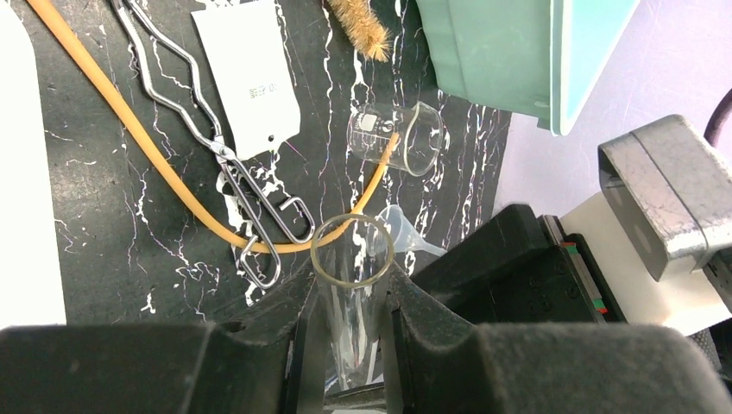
Question: How far left or right of the fingertips is the brown bristle brush located at (x=367, y=34)? Reply in plain English.
Answer: It comes to 9mm right.

Question: After a 480mm push forward along its pointing axis, is the end effector still shy of the brown bristle brush located at (x=367, y=34)?
Answer: No

